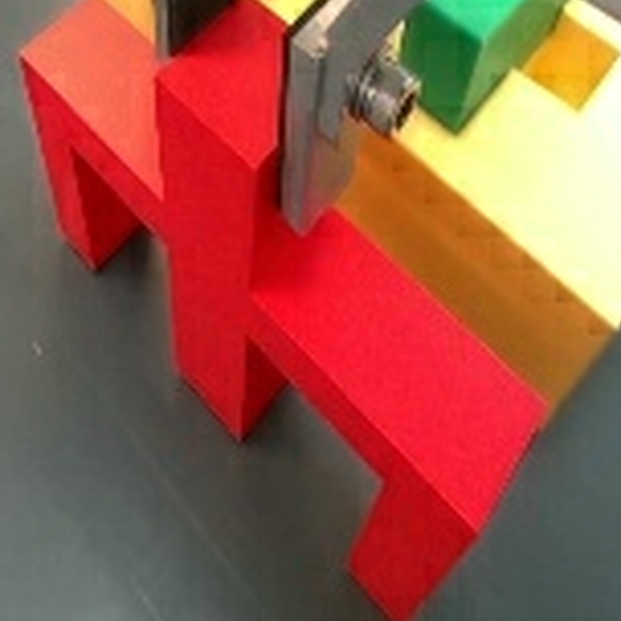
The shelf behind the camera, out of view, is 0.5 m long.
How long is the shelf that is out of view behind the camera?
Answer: 0.5 m
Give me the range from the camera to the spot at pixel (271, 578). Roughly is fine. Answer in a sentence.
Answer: From where the picture was taken, the spot at pixel (271, 578) is about 20 cm away.
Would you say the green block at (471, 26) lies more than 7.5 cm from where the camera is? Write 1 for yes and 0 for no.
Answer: 1
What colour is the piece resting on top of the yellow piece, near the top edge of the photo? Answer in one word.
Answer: Green
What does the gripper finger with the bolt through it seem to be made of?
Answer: It seems to be made of metal.
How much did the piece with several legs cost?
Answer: Can't tell from the photo
